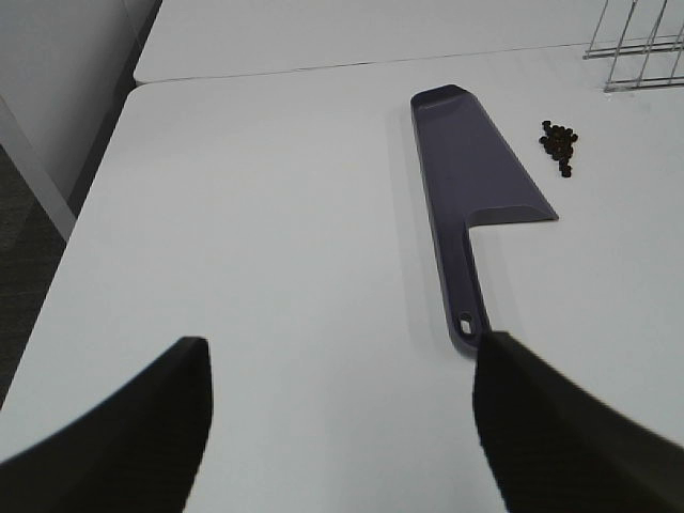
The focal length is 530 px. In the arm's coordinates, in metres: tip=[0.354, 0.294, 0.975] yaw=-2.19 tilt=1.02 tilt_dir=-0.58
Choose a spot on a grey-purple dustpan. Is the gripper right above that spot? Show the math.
Grey-purple dustpan: pixel (467, 197)
Spot straight below the gripper: below the image
Gap right in the image ≈ 0.110 m
Gap up in the image ≈ 0.283 m
Image right, in the arm's axes = (cos(yaw), sin(yaw)) = (cos(-2.19), sin(-2.19)) = (-0.580, -0.814)
Image up, in the arm's axes = (-sin(yaw), cos(yaw)) = (0.814, -0.580)
Move = gap right * image right + gap up * image up = 0.110 * (-0.580, -0.814) + 0.283 * (0.814, -0.580) = (0.167, -0.254) m
Goal = tip + move = (0.354, 0.294) + (0.167, -0.254) = (0.521, 0.040) m
Length of the move = sqrt(0.167^2 + (-0.254)^2) = 0.304 m
Lined up (within 0.02 m)? 0.304 >= 0.02, so no
